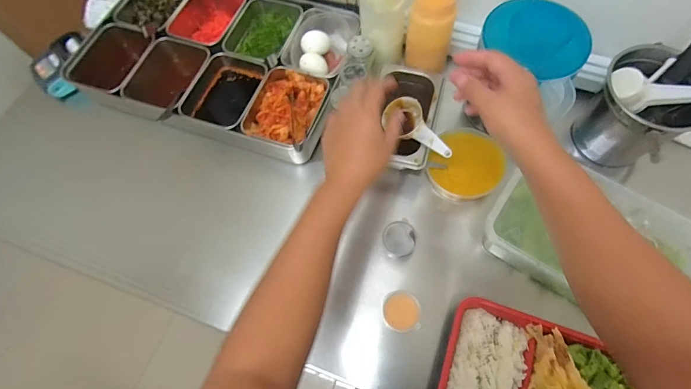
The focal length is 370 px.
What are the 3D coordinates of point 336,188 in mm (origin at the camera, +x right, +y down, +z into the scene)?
(-8, -6, 362)

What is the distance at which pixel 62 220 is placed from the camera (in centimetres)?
101.3

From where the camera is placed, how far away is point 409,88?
0.59m

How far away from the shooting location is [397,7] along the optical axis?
0.53 metres

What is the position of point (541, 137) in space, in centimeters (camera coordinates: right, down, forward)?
(17.3, -5.0, 31.6)

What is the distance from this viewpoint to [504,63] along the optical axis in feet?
1.12

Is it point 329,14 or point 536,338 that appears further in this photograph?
point 329,14

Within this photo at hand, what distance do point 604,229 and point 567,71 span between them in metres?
0.24

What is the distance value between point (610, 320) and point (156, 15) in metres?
0.84

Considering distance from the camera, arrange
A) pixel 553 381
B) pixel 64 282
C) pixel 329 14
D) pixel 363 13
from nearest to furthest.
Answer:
1. pixel 553 381
2. pixel 363 13
3. pixel 329 14
4. pixel 64 282

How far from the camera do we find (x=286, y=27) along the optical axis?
690 mm

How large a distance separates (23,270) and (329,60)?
0.94 meters

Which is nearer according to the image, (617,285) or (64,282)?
(617,285)

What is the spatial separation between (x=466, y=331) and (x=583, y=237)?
0.667ft

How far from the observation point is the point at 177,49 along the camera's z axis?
26.85 inches

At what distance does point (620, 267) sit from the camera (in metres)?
0.28

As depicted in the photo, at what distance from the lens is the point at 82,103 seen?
2.367 ft

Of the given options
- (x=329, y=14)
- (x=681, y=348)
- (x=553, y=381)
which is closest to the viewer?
(x=681, y=348)

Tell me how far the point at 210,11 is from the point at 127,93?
22.8cm

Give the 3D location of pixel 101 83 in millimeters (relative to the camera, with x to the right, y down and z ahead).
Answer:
(-425, -196, 674)

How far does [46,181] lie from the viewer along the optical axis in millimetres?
1076

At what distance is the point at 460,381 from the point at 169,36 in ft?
2.28

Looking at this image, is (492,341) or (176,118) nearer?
(492,341)
